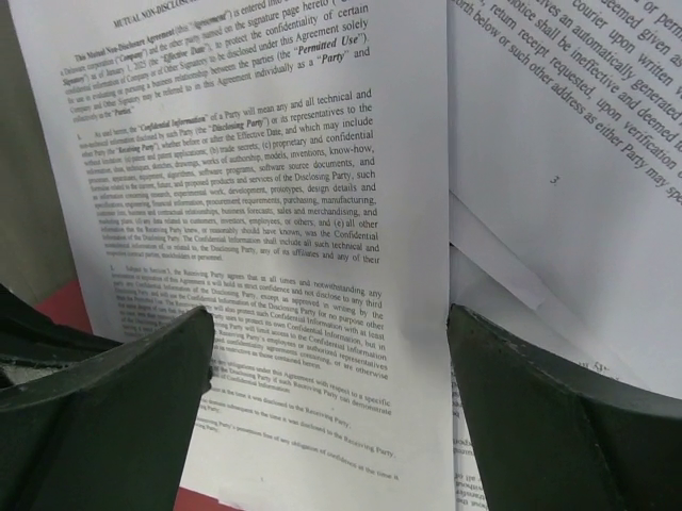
Query: In this picture, the paper at pixel (242, 146) is left of the gripper or right?
Result: left
Query: Need depth of the paper at pixel (242, 146) from the camera. Roughly is fine. Spell it out.
Result: seven inches
